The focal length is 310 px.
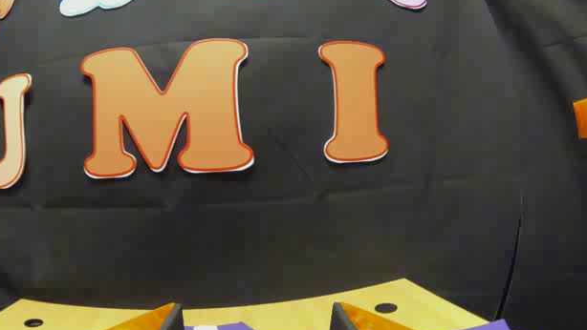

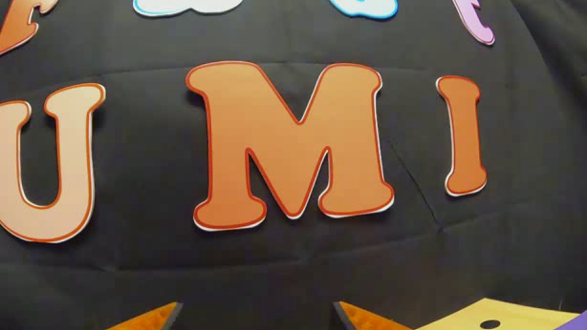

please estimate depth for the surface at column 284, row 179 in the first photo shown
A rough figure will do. Approx. 27 inches
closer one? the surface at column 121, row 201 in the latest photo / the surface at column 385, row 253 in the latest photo The surface at column 121, row 201 in the latest photo
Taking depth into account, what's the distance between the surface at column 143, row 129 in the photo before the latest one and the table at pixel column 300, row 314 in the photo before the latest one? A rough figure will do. Approx. 25 inches
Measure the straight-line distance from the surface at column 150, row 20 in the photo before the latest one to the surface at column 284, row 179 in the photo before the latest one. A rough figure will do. Approx. 22 inches
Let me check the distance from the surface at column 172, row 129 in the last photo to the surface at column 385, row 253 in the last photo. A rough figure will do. Approx. 20 inches
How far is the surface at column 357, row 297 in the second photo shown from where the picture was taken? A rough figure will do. Approx. 23 inches
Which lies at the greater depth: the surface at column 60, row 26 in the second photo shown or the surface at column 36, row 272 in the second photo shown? The surface at column 60, row 26 in the second photo shown
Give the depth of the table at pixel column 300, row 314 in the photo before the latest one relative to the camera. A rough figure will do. Approx. 27 inches
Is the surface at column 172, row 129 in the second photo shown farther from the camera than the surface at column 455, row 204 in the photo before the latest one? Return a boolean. False
